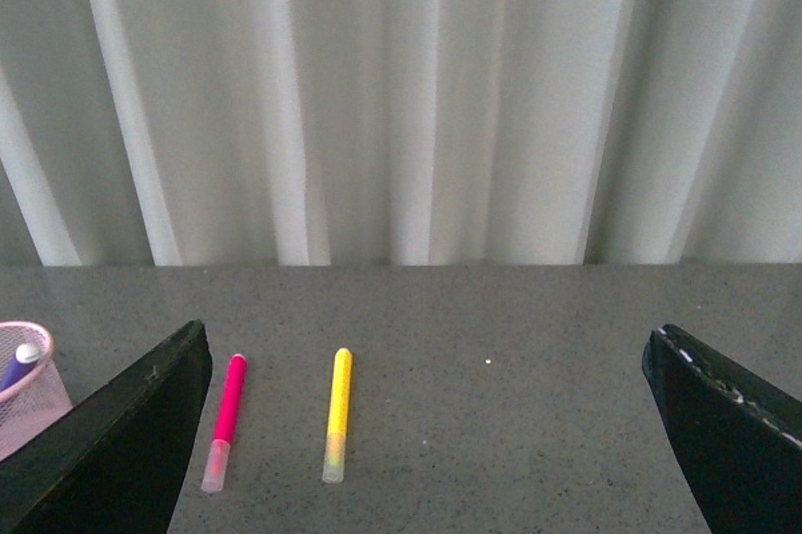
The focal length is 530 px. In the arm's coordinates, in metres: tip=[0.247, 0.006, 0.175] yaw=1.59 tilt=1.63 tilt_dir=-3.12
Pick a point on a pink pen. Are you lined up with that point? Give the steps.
Pink pen: pixel (224, 426)
Where the gripper would land if it went straight down: below the image
Error right in the image ≈ -0.138 m
Error up in the image ≈ 0.224 m
Image right, in the arm's axes = (cos(yaw), sin(yaw)) = (cos(1.59), sin(1.59)) = (-0.019, 1.000)
Image up, in the arm's axes = (-sin(yaw), cos(yaw)) = (-1.000, -0.019)
Move = error right × image right + error up × image up = -0.138 × (-0.019, 1.000) + 0.224 × (-1.000, -0.019) = (-0.221, -0.142) m
New position = tip + move = (0.247, 0.006) + (-0.221, -0.142) = (0.026, -0.136) m
Length of the move = √((-0.221)² + (-0.142)²) = 0.263 m
Lined up (within 0.02 m)? 0.263 ≥ 0.02, so no
